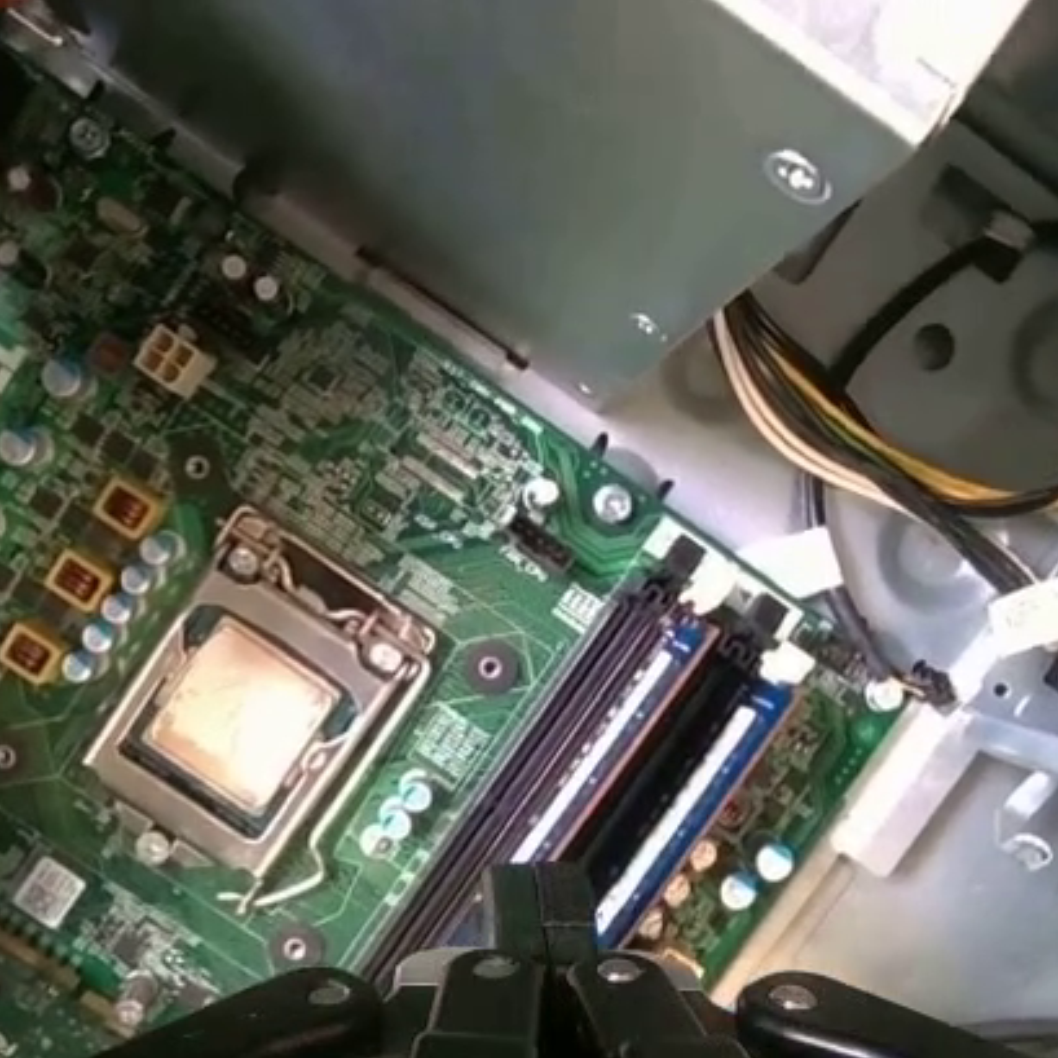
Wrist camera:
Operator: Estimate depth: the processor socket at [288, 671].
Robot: 213 mm
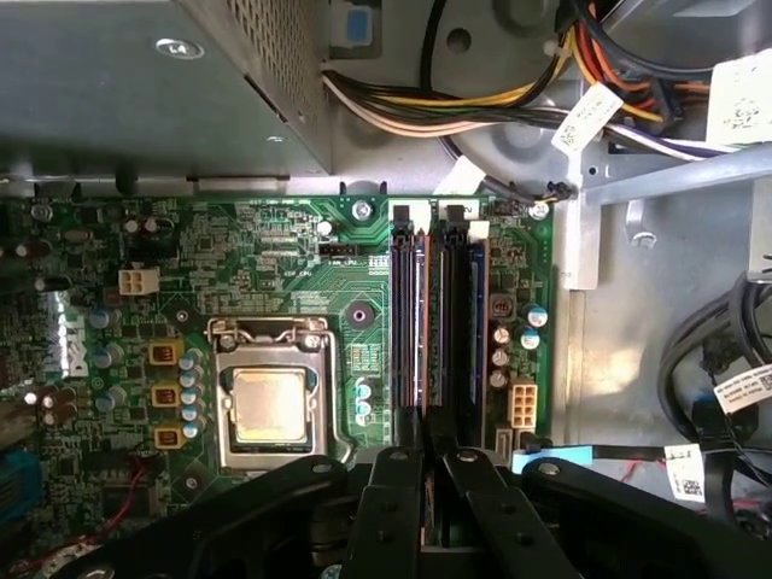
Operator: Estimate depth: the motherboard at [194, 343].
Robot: 201 mm
